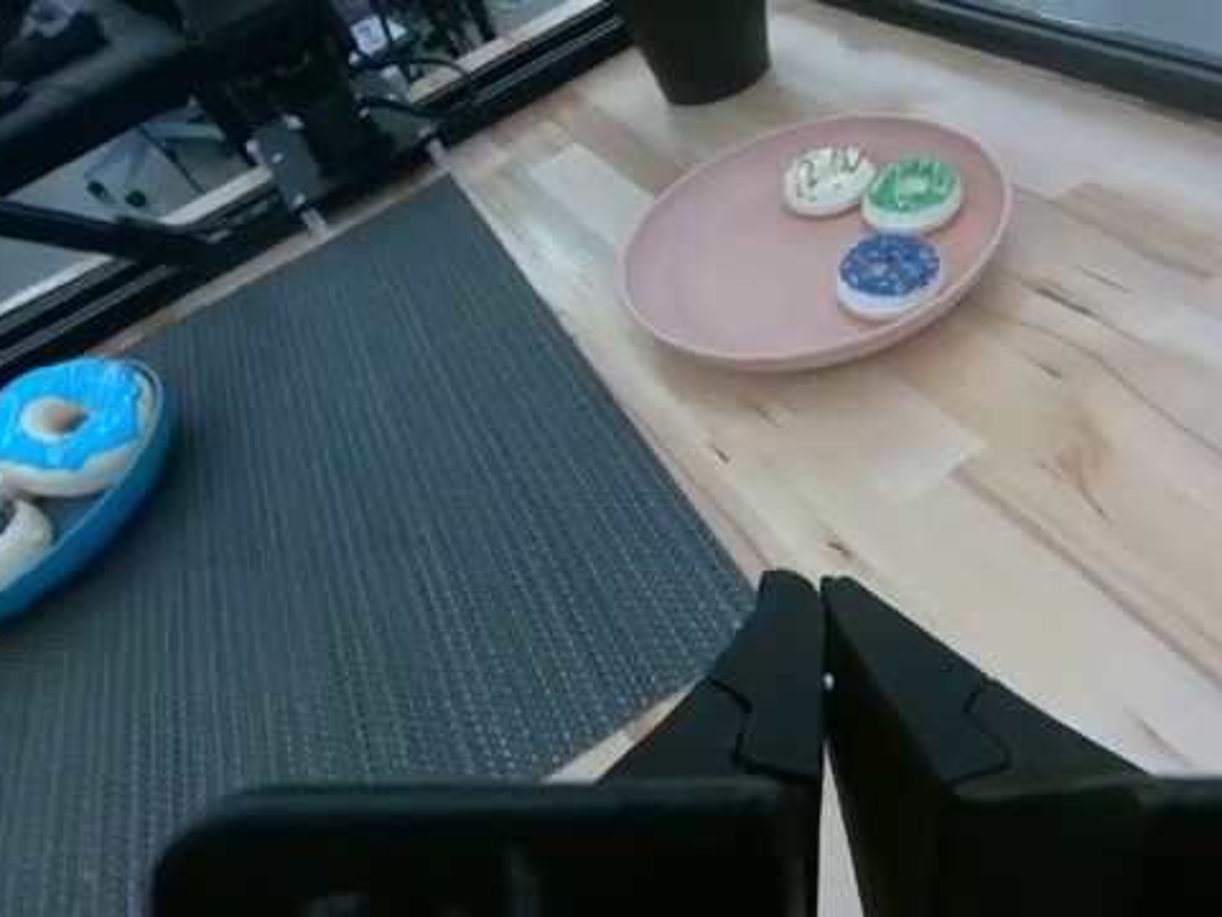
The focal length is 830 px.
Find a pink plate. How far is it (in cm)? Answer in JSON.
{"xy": [726, 258], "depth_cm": 44.2}
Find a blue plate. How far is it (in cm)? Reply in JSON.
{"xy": [87, 518], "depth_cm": 41.4}
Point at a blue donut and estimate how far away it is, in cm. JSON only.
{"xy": [92, 383], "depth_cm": 46.3}
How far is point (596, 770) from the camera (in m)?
0.28
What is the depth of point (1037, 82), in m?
0.48
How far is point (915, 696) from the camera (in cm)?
7.1
